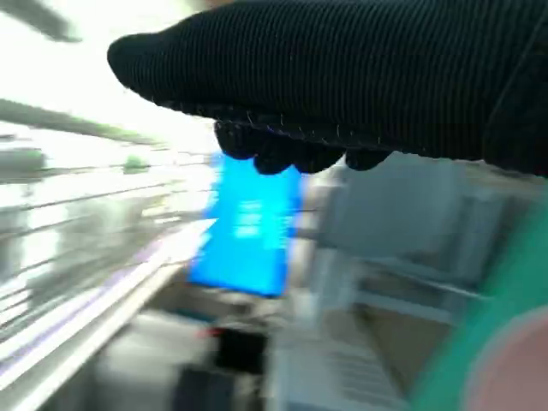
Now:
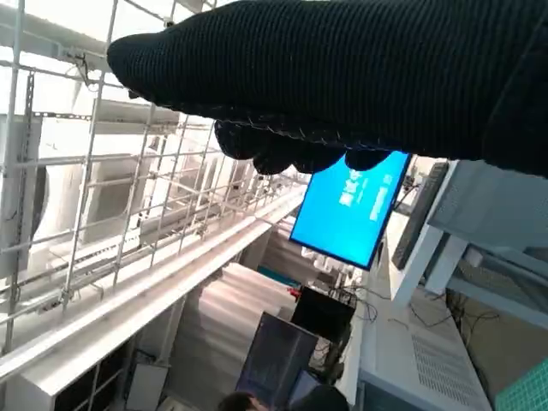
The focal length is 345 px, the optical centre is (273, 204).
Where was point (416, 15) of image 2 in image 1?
on the gripper
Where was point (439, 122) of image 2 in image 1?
on the gripper
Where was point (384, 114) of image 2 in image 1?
on the gripper
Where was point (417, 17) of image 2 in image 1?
on the gripper
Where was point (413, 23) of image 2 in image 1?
on the gripper
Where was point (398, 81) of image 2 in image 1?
on the gripper
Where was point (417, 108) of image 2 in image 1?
on the gripper
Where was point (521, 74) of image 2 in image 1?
on the gripper
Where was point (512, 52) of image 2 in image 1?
on the gripper
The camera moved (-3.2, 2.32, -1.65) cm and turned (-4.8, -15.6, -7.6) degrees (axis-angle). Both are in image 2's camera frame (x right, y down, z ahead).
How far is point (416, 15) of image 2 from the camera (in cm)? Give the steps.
Match in image 1: it moves with the camera, so can't triangulate
Depth by eye ≈ 5.3 cm
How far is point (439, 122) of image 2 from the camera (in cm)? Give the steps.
Match in image 1: it moves with the camera, so can't triangulate
Depth by eye ≈ 5.4 cm
